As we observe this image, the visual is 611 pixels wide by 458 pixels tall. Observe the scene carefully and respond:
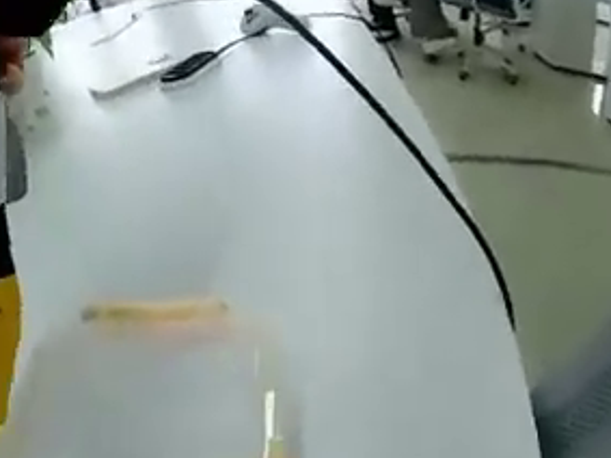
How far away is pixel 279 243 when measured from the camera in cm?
31.2

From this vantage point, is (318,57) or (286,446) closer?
(286,446)

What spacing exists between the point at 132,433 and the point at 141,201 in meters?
0.217

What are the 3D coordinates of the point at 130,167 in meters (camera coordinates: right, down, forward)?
(-0.166, -0.065, 0.422)

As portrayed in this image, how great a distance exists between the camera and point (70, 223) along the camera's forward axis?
35.7 centimetres

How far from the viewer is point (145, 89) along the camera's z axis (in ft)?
1.979

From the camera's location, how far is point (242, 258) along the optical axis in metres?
0.303

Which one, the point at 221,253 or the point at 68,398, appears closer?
the point at 68,398

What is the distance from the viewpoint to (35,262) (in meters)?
0.319

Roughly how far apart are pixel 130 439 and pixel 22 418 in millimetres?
74

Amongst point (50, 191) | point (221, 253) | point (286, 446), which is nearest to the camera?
point (286, 446)

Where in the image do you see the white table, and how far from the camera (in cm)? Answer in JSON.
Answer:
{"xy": [387, 292], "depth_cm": 27.2}

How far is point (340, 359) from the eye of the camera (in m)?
0.235

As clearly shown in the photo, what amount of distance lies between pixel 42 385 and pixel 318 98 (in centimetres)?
40.8

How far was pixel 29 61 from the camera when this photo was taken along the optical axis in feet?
1.614

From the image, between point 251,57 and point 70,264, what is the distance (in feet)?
1.526

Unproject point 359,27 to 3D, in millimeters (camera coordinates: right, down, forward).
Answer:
(113, -371, 777)

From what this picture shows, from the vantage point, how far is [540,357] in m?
1.129

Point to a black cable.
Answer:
[387,119]
